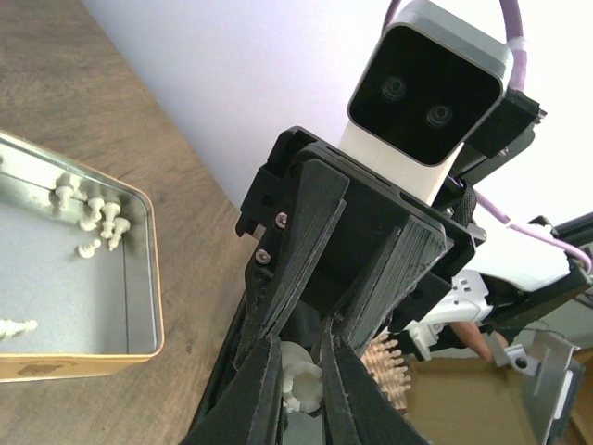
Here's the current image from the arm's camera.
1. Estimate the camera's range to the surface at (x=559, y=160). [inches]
24.5 in
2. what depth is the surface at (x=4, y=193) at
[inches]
12.8 in
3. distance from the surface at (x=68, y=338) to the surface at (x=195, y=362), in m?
0.157 m
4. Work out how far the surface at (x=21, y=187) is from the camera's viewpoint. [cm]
34.1 cm
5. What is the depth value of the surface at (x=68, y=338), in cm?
31.9 cm
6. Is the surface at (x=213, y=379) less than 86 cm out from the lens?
yep
